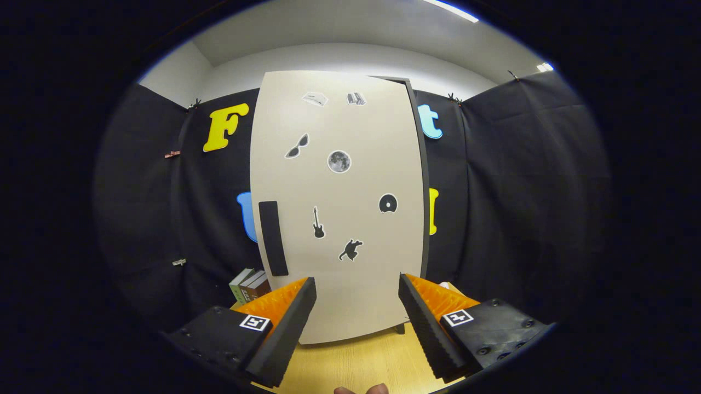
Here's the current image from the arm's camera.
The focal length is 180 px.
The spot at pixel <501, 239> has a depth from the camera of 69 cm.
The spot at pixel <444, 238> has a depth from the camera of 89 cm.
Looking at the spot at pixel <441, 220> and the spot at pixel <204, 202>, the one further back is the spot at pixel <441, 220>.
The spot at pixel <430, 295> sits 10 cm from the camera.
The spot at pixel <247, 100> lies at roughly 69 cm from the camera.
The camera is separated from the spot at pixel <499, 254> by 69 cm.
